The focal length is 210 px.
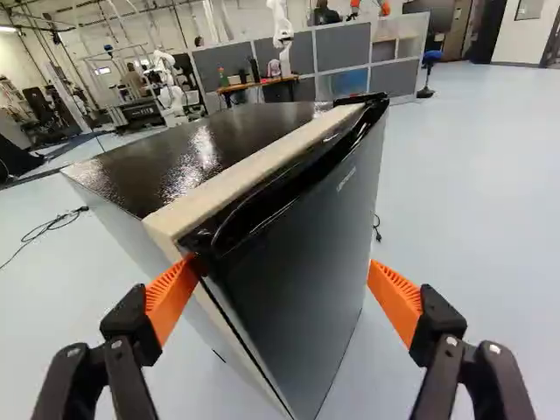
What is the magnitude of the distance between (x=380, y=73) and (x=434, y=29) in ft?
14.331

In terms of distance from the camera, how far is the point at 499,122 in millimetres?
2350

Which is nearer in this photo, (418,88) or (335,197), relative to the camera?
(335,197)

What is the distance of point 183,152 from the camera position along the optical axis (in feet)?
1.018

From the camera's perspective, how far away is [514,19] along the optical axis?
4.564 metres

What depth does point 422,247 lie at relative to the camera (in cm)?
111.8

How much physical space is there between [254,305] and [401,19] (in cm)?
433.9

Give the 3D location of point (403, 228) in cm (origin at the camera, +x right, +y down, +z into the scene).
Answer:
(68.6, 5.2, 124.8)

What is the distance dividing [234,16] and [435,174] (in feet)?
23.592

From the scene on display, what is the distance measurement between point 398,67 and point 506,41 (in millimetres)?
4563

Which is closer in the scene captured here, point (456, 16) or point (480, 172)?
point (480, 172)

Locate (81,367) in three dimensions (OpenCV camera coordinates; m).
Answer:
(-0.095, 0.067, 0.091)

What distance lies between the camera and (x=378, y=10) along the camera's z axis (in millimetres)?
3105

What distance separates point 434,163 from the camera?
182.4 cm

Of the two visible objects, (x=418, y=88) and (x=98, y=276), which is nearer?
(x=98, y=276)

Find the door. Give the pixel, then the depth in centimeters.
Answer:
(303,253), 26.4 centimeters

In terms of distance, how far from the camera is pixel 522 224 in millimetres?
1141

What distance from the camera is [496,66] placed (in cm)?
545.9
